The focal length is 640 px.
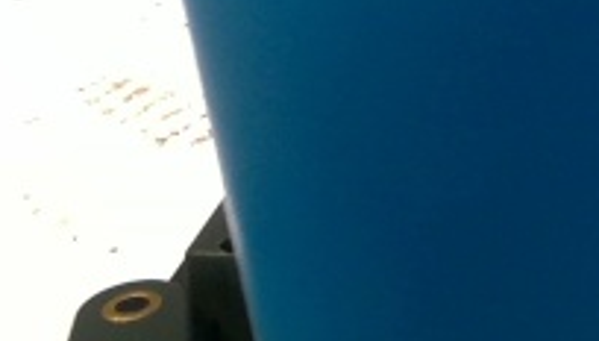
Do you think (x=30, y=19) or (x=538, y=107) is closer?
(x=538, y=107)

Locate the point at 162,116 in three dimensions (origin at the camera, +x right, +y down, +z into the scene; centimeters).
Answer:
(-4.6, -1.9, 23.6)

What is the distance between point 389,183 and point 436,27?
0.040 feet

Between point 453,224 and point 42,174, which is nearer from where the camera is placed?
point 453,224

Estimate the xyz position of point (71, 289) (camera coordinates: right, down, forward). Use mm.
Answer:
(-55, 30, 173)

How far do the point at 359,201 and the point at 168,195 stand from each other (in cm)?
15.8

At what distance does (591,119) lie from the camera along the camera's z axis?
3.8 cm

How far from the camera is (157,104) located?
0.244 metres

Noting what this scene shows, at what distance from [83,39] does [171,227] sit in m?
0.145

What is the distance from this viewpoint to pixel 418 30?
0.126ft

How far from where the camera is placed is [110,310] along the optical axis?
8.5 centimetres

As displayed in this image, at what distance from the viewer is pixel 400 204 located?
46mm

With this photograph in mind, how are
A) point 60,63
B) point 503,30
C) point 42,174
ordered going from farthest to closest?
point 60,63 → point 42,174 → point 503,30

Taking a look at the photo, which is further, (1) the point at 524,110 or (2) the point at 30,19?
(2) the point at 30,19

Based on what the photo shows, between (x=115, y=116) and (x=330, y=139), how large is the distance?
20.6cm

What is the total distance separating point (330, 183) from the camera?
47 millimetres

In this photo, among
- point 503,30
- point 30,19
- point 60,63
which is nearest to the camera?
point 503,30

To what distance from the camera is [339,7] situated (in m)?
0.039

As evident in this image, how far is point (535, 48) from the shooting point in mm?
37

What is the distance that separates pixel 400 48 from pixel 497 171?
11 millimetres

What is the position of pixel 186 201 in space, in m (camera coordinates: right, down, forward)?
(-0.031, 0.009, 0.195)

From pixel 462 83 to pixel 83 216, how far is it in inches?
6.83

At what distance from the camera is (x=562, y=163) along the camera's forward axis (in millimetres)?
40
